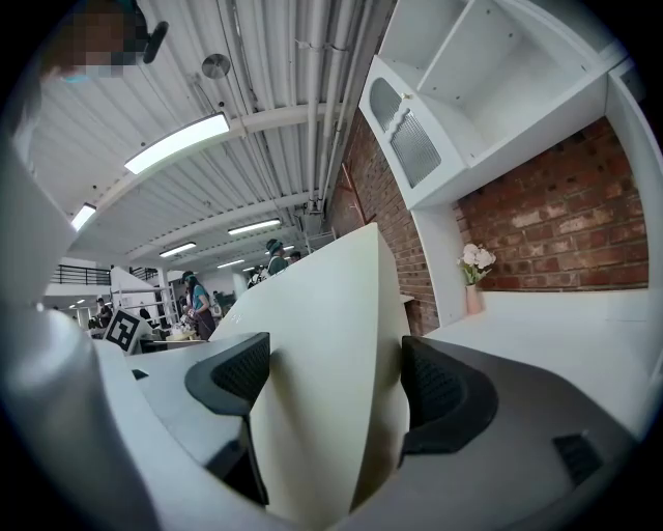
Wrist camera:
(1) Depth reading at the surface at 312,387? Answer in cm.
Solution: ~6.2 cm
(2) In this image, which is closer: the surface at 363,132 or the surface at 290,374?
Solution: The surface at 290,374
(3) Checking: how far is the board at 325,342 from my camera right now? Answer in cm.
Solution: ~7.6 cm
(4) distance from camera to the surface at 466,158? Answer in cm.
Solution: ~30.6 cm
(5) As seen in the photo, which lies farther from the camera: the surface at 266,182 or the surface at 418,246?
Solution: The surface at 266,182
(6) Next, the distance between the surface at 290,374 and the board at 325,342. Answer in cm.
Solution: ~2.8 cm
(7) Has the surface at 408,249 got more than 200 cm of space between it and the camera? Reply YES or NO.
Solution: NO
